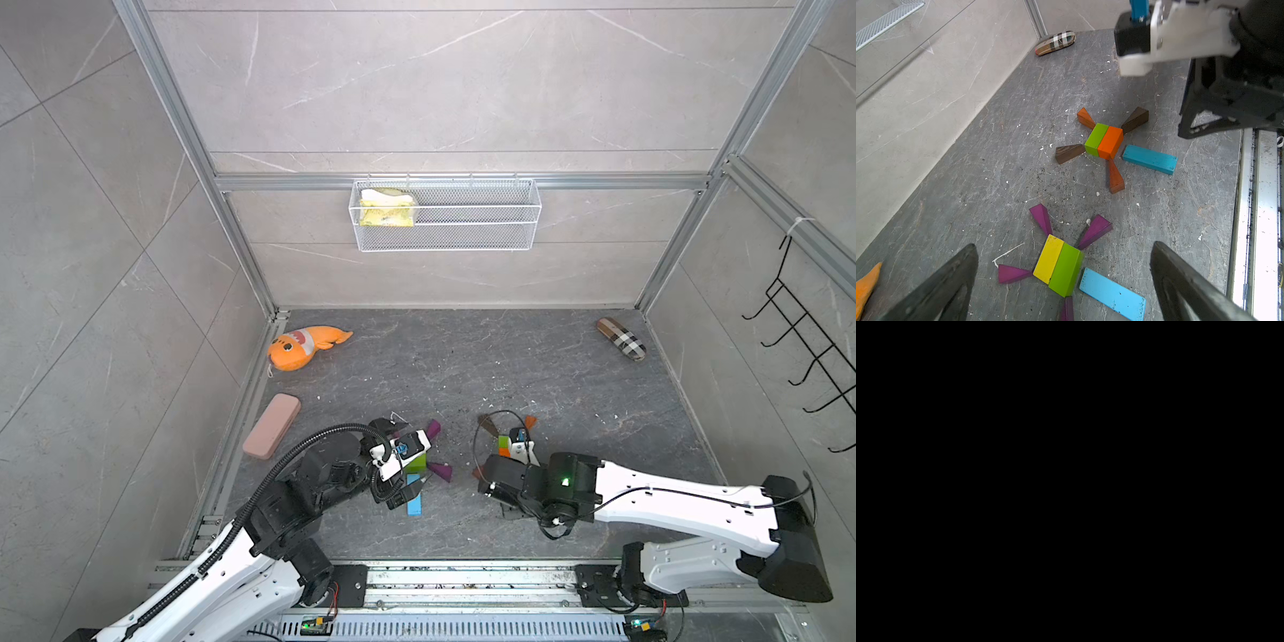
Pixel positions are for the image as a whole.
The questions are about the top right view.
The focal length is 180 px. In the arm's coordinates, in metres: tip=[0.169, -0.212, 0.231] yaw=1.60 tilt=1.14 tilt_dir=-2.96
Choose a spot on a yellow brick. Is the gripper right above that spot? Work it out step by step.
Yellow brick: at (1049, 260)
Spot straight below the gripper: (1111, 281)
Error right in the image ≈ -0.089 m
Error up in the image ≈ 0.027 m
Image right, in the arm's axes = (cos(yaw), sin(yaw)) = (cos(1.60), sin(1.60)) = (-0.029, 1.000)
Image up, in the arm's axes = (-sin(yaw), cos(yaw)) = (-1.000, -0.029)
Move = error right × image right + error up × image up = -0.089 × (-0.029, 1.000) + 0.027 × (-1.000, -0.029) = (-0.024, -0.090) m
Target = tip + move = (0.169, -0.212) + (-0.024, -0.090) = (0.145, -0.302) m
Length of the move = √((-0.024)² + (-0.090)²) = 0.093 m
Lined up (within 0.02 m)? 0.093 ≥ 0.02, so no
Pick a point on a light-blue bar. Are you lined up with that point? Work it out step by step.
Light-blue bar: at (1113, 294)
Spot straight below the gripper: (1111, 281)
Error right in the image ≈ 0.000 m
Error up in the image ≈ -0.015 m
Image right, in the arm's axes = (cos(yaw), sin(yaw)) = (cos(1.60), sin(1.60)) = (-0.029, 1.000)
Image up, in the arm's axes = (-sin(yaw), cos(yaw)) = (-1.000, -0.029)
Move = error right × image right + error up × image up = 0.000 × (-0.029, 1.000) + (-0.015) × (-1.000, -0.029) = (0.015, 0.000) m
Target = tip + move = (0.169, -0.212) + (0.015, 0.000) = (0.184, -0.212) m
Length of the move = √(0.015² + 0.000²) = 0.015 m
Lined up (within 0.02 m)? 0.015 < 0.02, so yes
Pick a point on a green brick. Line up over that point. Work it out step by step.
Green brick: at (1066, 273)
Spot straight below the gripper: (1111, 281)
Error right in the image ≈ -0.062 m
Error up in the image ≈ 0.010 m
Image right, in the arm's axes = (cos(yaw), sin(yaw)) = (cos(1.60), sin(1.60)) = (-0.029, 1.000)
Image up, in the arm's axes = (-sin(yaw), cos(yaw)) = (-1.000, -0.029)
Move = error right × image right + error up × image up = -0.062 × (-0.029, 1.000) + 0.010 × (-1.000, -0.029) = (-0.008, -0.062) m
Target = tip + move = (0.169, -0.212) + (-0.008, -0.062) = (0.161, -0.274) m
Length of the move = √((-0.008)² + (-0.062)²) = 0.063 m
Lined up before moving (within 0.02 m)? 0.063 ≥ 0.02, so no
